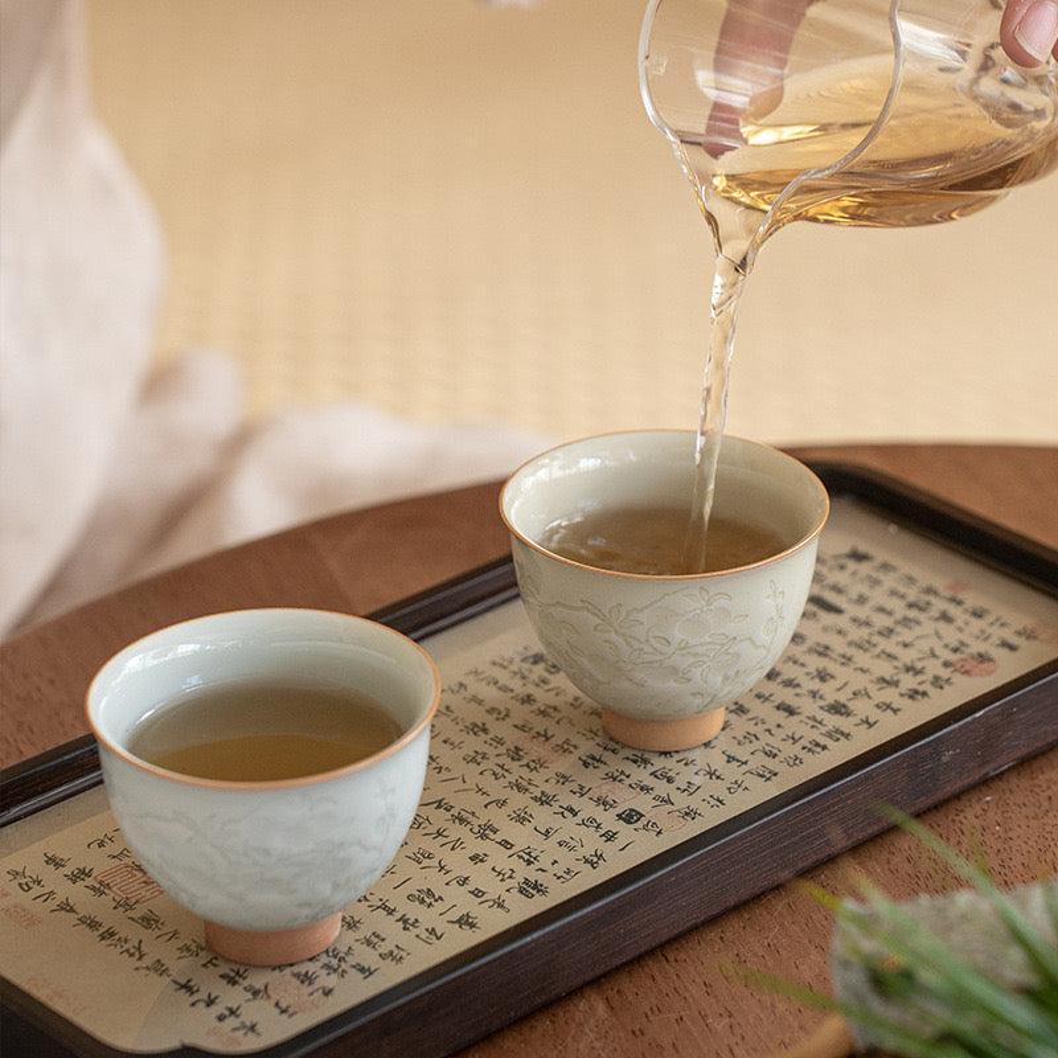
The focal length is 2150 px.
**Can you estimate how long the teacup rim near x=265, y=783 is? Answer in cm. Digits only.**
6.7

**Depth estimate for the teacup near x=267, y=824, please. Answer in cm. Digits only.**
41.0

**how long is the unglazed clay foot ring near x=274, y=942 actually, not in the image
Answer in cm. Digits only.**
2.6

**Can I get the width of the teacup near x=267, y=824? Answer in cm. Digits only.**
7.0

**The length of the amber tea liquid near x=263, y=733 is what? Answer in cm. Digits only.**
5.5

